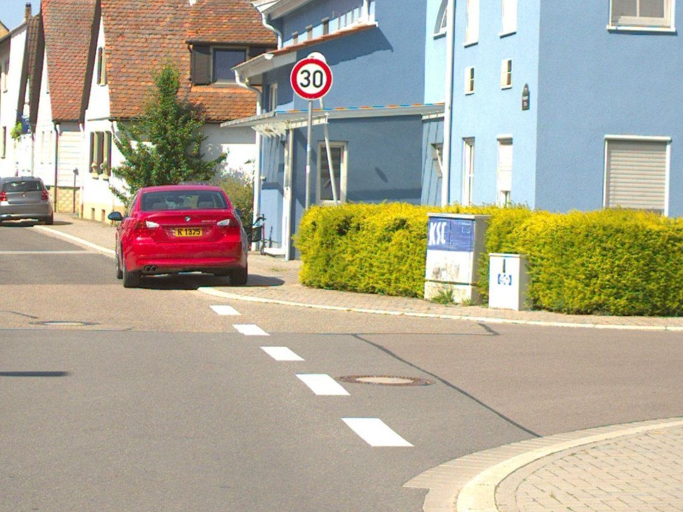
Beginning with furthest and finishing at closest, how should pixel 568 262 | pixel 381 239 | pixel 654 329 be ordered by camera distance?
pixel 381 239
pixel 568 262
pixel 654 329

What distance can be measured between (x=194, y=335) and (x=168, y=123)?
3964cm

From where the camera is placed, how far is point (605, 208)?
2936cm

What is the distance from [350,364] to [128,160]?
45.4 m

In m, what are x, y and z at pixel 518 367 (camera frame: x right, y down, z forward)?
(1.52, 0.96, 18.06)

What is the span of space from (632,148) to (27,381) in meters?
15.3

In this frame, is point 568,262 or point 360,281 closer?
point 568,262

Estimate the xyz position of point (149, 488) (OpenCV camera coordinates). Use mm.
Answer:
(-974, 1175, 10588)

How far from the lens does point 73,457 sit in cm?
1157

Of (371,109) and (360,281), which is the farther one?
(371,109)

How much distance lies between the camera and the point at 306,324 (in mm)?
22857

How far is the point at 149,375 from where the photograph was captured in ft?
54.2

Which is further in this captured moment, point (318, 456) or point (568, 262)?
point (568, 262)

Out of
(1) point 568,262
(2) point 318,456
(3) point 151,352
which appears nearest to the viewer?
(2) point 318,456

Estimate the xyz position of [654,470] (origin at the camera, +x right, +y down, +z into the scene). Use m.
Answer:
(1.72, 1.17, 11.54)

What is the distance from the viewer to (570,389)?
16.4m

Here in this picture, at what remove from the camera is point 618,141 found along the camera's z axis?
1155 inches

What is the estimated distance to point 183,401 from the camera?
48.3ft

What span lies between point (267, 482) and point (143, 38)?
52207mm

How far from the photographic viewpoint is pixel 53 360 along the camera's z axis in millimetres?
17548

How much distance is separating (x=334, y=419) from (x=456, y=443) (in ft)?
4.40

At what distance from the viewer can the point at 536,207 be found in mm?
29350

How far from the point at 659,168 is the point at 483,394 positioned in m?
14.6
